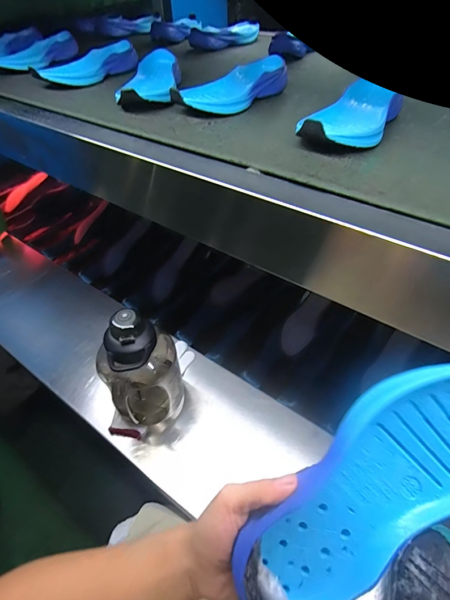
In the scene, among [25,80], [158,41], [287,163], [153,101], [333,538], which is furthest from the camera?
[158,41]

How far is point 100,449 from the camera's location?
1107 mm

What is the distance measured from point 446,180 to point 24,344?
0.789m

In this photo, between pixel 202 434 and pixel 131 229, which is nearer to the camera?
pixel 202 434

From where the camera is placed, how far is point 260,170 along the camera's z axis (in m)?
0.383

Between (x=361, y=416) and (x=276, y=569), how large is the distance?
120 mm

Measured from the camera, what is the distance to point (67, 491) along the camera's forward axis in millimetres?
1056

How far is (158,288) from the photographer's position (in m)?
0.857

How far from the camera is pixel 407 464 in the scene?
0.226 meters

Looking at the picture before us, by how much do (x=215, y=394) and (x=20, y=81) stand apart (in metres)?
0.739

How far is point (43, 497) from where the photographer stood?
104.3 centimetres

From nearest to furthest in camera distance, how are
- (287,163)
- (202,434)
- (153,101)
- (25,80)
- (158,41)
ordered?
1. (287,163)
2. (153,101)
3. (202,434)
4. (25,80)
5. (158,41)

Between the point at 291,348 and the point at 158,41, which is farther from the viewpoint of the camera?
the point at 158,41

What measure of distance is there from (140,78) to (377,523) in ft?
2.279

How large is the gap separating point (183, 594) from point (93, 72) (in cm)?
80.2

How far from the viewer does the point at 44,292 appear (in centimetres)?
83.0

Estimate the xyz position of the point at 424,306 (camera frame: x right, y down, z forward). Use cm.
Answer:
(38.0, 1.2, 62.7)

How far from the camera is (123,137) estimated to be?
0.457 meters

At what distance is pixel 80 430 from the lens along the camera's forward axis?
112.3 centimetres

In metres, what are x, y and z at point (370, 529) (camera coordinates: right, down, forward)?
(0.097, 0.154, 0.220)

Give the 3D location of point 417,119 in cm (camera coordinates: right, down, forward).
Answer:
(27.7, -25.9, 47.4)

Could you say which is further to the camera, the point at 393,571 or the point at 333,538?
the point at 393,571
